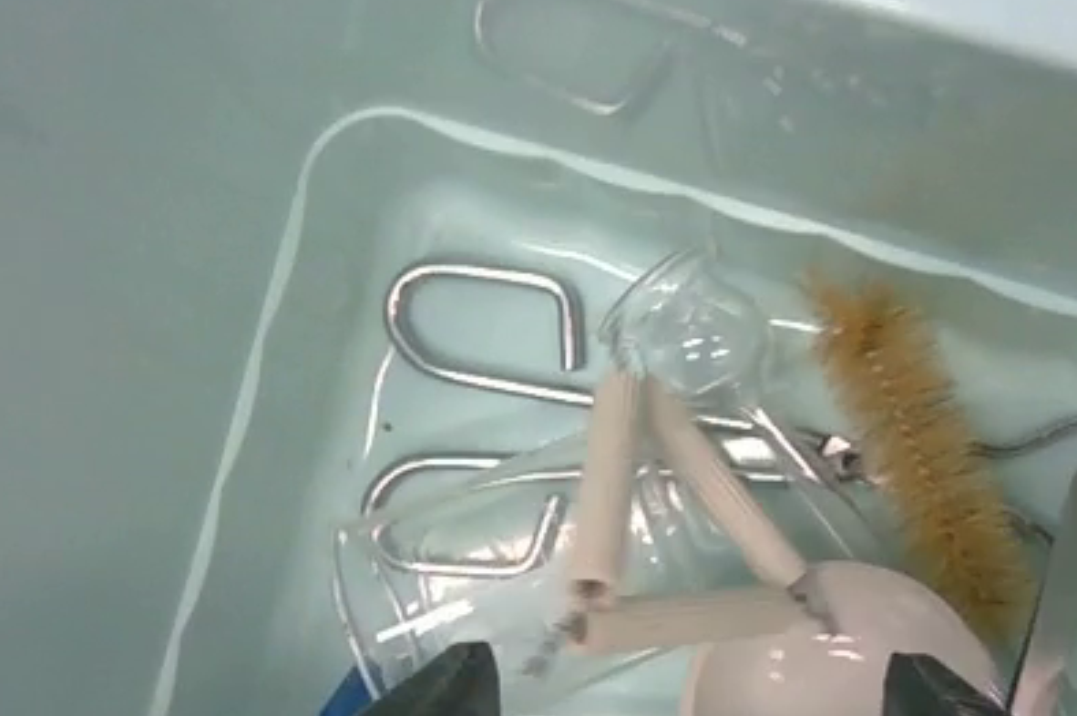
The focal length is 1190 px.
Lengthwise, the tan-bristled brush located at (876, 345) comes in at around 9.0 cm.
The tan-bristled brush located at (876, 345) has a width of 2.6 cm.
